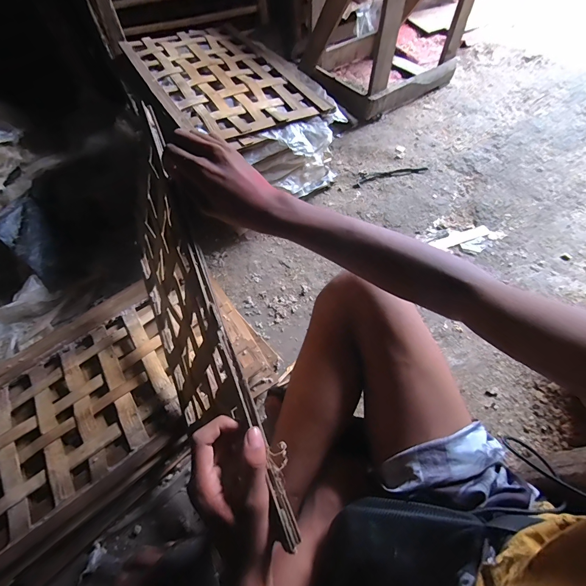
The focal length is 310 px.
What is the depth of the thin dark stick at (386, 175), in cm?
98.3
